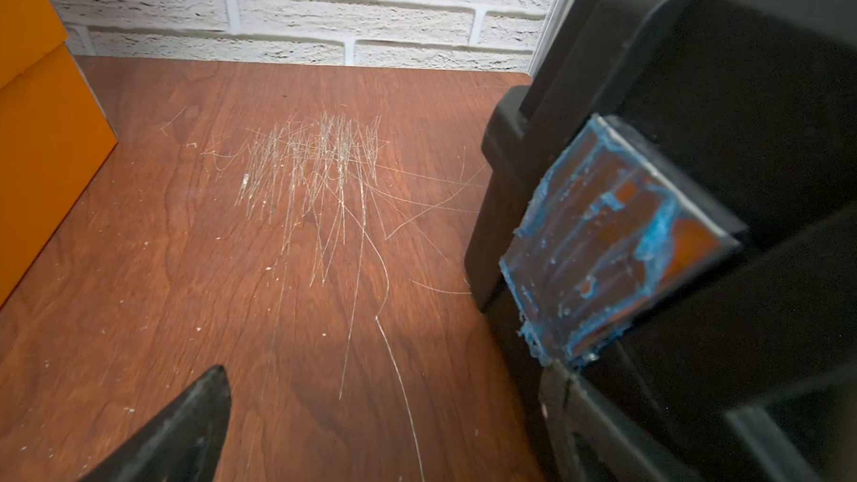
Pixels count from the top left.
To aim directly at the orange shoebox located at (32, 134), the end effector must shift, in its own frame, up.
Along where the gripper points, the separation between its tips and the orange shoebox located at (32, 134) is 11.4 cm.
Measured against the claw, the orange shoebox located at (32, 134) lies left.
